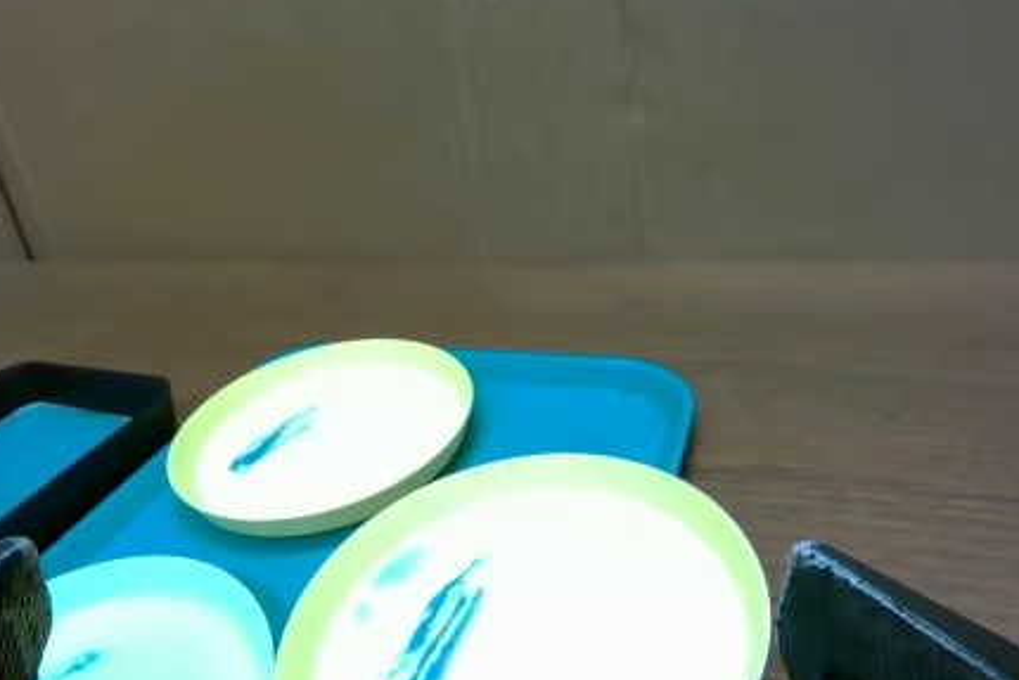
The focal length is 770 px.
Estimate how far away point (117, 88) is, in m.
0.83
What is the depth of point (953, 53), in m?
0.47
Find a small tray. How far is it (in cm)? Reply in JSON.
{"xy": [562, 401], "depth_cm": 45.2}
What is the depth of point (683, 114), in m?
0.56
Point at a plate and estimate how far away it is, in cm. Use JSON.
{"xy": [541, 598], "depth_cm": 31.3}
